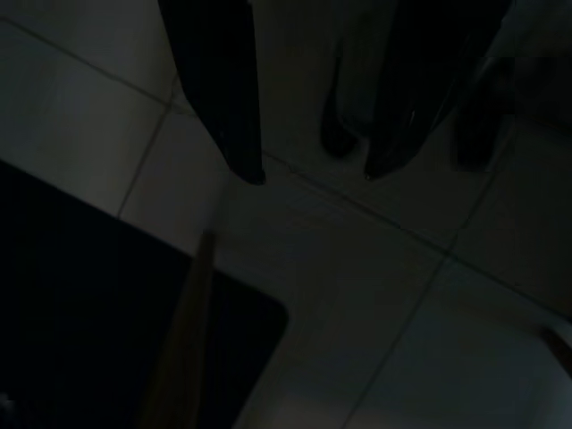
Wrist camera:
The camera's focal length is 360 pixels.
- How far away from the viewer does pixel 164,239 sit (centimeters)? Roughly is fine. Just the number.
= 70
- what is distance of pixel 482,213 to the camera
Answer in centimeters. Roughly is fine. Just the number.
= 68
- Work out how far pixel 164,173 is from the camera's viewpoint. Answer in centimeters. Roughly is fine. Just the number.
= 68
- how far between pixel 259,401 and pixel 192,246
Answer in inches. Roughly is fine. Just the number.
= 14
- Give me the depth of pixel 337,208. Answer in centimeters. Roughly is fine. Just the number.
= 68
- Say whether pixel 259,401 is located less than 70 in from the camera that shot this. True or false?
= true
